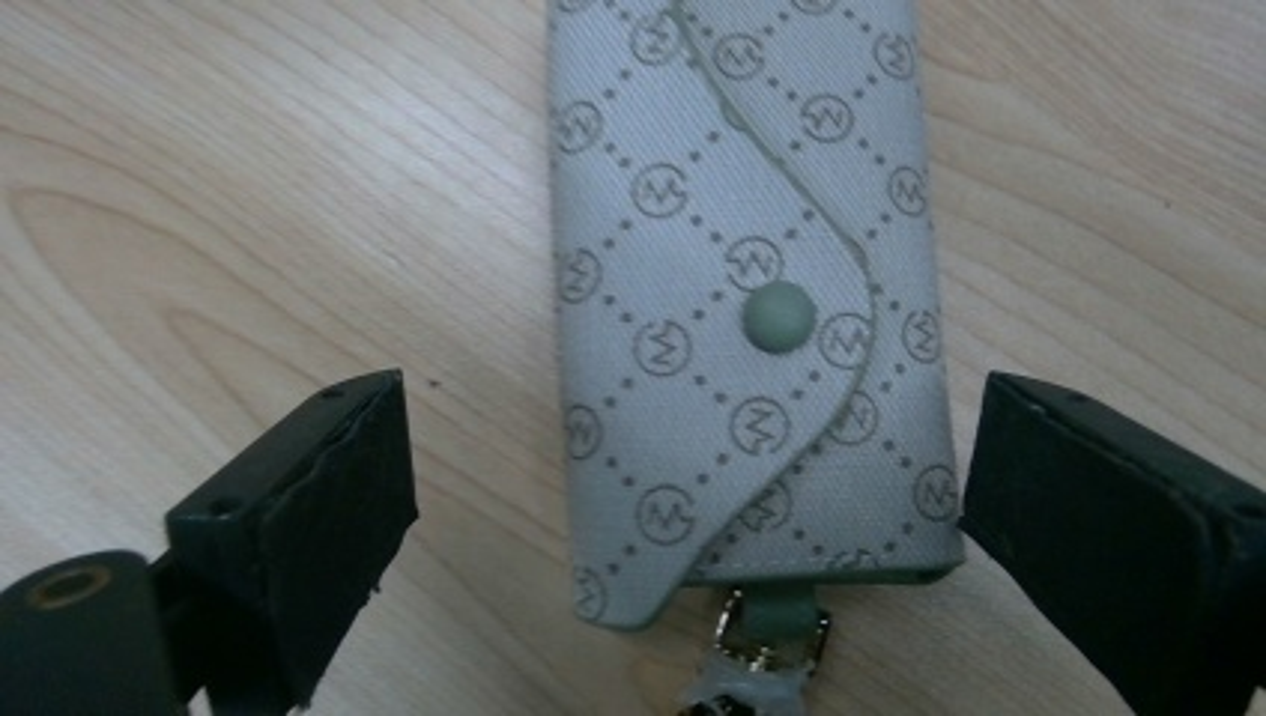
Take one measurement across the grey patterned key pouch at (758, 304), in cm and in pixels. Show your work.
Real size ≈ 6.1 cm
Edge pixels: (561, 316), (936, 295)
Apparent size = √((936 − 561)² + (316 − 295)²) = 376 px
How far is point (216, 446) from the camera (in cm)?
12.1
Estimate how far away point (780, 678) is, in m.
0.107
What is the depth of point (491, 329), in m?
0.122
